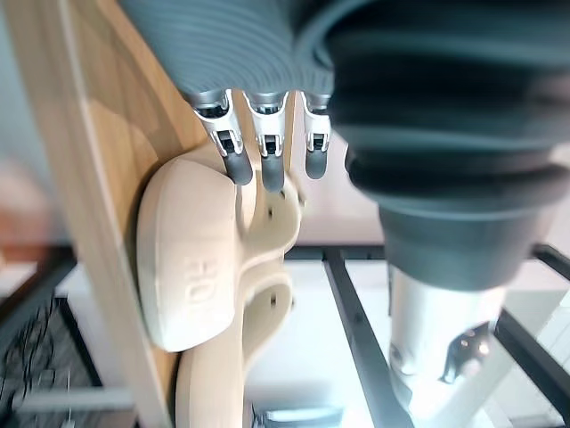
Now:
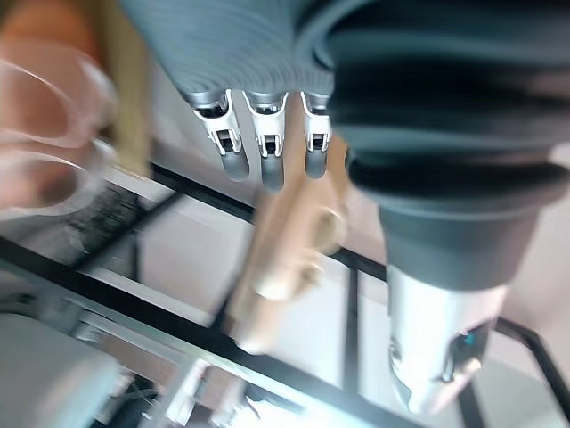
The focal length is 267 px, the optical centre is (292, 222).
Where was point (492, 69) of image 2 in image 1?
on the gripper
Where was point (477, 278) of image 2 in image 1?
on the gripper
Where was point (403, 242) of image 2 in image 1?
on the gripper
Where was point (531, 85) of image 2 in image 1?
on the gripper
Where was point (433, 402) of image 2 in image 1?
on the gripper
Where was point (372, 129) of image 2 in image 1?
on the gripper
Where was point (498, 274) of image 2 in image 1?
on the gripper
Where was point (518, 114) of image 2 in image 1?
on the gripper
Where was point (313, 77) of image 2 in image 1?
on the gripper
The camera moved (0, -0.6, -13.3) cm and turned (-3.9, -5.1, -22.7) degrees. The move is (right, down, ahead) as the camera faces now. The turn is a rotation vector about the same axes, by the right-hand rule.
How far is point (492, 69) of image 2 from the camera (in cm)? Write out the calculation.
Match in image 1: it moves with the camera, so can't triangulate
Estimated depth ~ 4.4 cm
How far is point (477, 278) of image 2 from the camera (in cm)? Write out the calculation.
Match in image 1: it moves with the camera, so can't triangulate
Estimated depth ~ 5.4 cm
